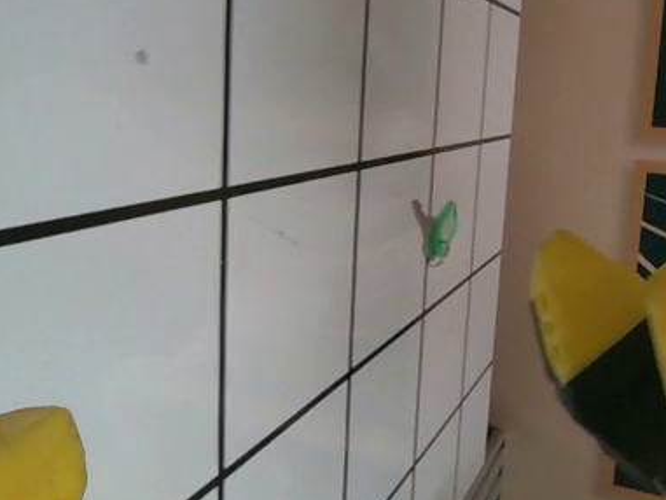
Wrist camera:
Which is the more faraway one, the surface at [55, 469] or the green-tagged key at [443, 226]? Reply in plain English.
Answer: The farther one is the green-tagged key at [443, 226].
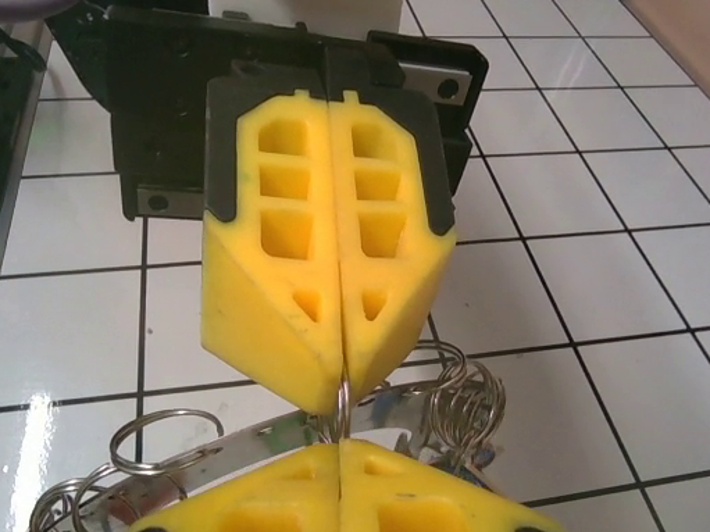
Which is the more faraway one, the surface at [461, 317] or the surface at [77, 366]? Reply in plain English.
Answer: The farther one is the surface at [461, 317].
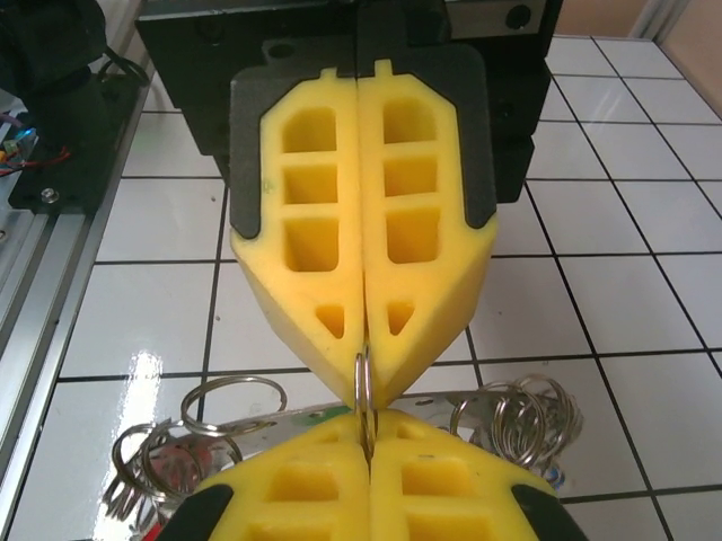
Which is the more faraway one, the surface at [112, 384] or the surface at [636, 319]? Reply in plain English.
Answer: The farther one is the surface at [636, 319].
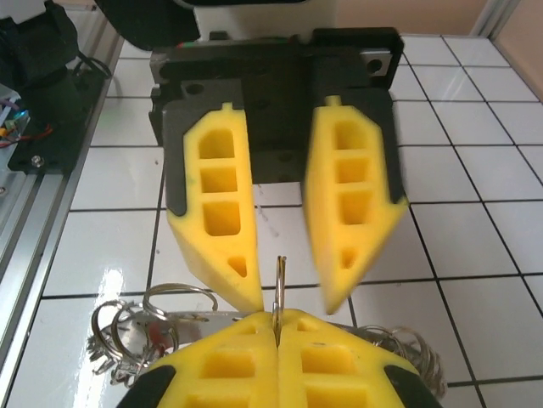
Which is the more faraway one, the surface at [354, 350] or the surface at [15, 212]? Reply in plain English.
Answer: The farther one is the surface at [15, 212].
